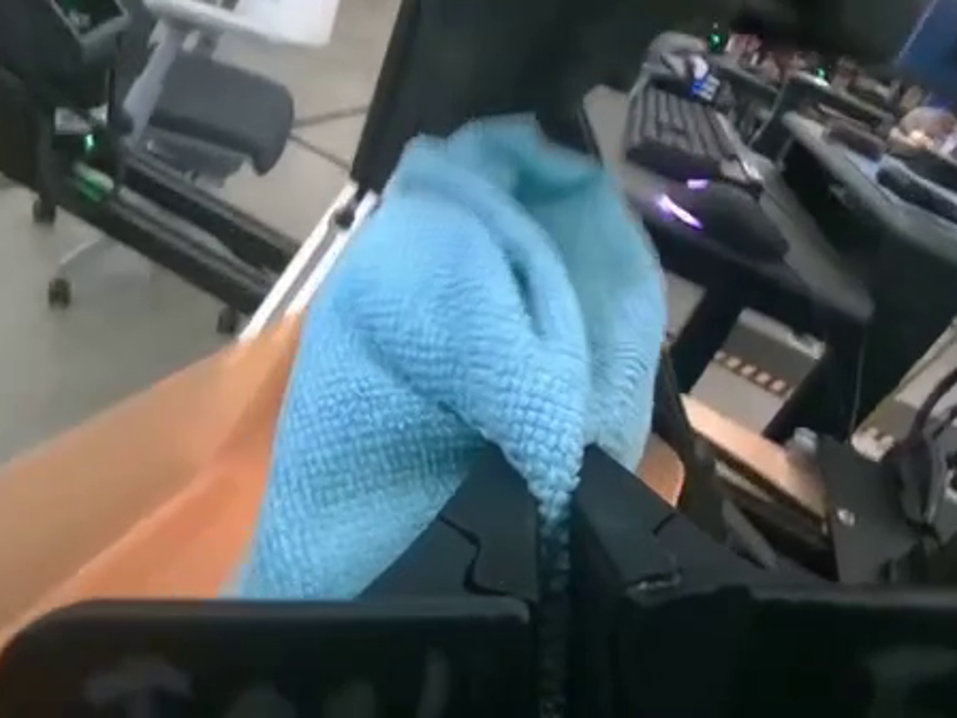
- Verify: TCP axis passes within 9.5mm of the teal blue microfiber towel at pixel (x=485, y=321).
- Nope
